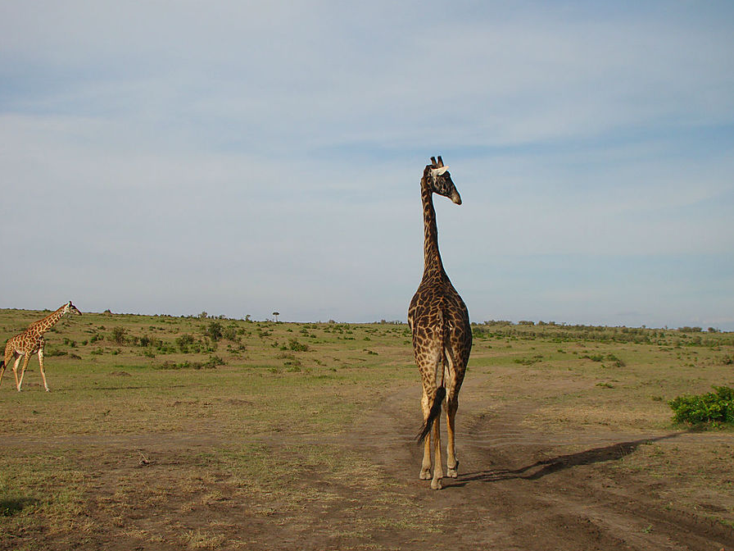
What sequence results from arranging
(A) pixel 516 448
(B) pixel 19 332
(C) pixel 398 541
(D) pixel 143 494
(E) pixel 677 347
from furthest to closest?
(E) pixel 677 347, (B) pixel 19 332, (A) pixel 516 448, (D) pixel 143 494, (C) pixel 398 541

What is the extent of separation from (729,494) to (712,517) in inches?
52.9

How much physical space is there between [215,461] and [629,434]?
910 cm

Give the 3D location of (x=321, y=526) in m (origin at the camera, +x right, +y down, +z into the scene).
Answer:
(-0.53, 2.91, 7.08)

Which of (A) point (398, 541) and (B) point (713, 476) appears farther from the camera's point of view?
(B) point (713, 476)

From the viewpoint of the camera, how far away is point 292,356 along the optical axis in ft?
121

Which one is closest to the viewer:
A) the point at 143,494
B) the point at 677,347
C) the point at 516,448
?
the point at 143,494

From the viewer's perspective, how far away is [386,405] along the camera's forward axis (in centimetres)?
1856

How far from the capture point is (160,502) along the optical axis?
26.1 ft

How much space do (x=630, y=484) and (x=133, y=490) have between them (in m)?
7.21

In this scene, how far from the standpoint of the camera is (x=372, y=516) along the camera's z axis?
747cm

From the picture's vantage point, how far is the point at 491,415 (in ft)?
55.5

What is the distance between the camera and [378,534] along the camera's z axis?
683cm

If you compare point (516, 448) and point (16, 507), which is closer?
point (16, 507)

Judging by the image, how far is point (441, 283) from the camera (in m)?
10.3

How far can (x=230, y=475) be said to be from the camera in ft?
31.0

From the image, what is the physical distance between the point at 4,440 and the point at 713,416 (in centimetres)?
1551

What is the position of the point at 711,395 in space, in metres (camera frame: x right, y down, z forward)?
(8.55, 2.98, 15.17)

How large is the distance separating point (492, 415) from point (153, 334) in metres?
36.7

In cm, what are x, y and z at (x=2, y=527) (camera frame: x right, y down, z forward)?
(-399, 276, 668)

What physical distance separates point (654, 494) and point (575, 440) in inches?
169

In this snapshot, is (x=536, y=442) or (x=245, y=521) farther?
(x=536, y=442)

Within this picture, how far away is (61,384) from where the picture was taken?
22.3 m
